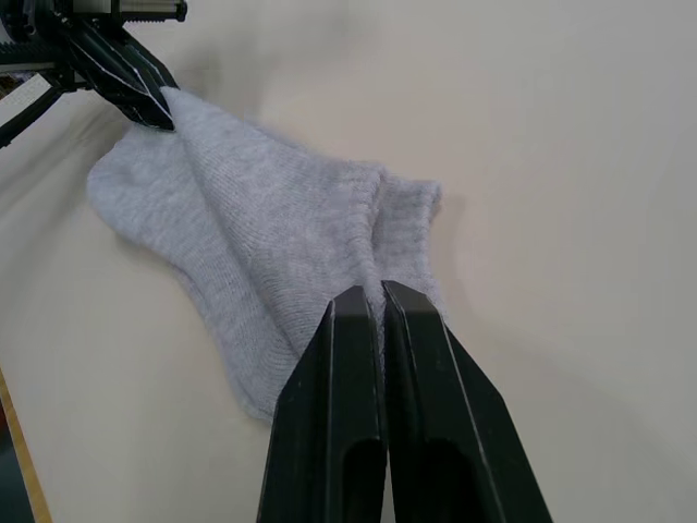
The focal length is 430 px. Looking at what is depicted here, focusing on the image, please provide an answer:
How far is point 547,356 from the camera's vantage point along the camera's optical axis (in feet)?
0.33

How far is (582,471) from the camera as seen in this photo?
87 millimetres

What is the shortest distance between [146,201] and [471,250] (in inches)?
5.28

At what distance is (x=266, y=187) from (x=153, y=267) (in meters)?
0.08

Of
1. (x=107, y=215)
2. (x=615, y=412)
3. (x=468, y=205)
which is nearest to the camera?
(x=615, y=412)

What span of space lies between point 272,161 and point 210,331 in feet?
0.20

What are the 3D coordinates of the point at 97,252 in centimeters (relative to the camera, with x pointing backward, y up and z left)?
(-21.3, 0.3, 12.7)

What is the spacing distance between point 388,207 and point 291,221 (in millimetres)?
29

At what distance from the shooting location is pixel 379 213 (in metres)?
0.12

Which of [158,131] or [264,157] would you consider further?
[158,131]

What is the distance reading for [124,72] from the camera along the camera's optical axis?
19.3cm

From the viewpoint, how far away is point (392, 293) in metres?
0.09

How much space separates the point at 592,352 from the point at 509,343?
1.8 cm

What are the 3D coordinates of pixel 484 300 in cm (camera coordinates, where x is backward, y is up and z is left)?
(-11.1, -1.1, -3.5)

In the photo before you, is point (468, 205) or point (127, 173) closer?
point (468, 205)

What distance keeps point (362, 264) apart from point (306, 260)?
0.01 meters

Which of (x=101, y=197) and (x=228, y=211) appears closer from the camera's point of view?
(x=228, y=211)

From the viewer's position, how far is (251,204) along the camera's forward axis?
0.421 ft

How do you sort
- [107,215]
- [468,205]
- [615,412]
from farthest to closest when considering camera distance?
[107,215], [468,205], [615,412]

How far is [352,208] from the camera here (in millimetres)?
121

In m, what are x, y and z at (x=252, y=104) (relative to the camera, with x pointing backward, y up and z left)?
(-0.243, 0.089, 0.056)

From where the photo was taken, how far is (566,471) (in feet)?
0.29

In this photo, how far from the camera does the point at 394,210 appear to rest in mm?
124
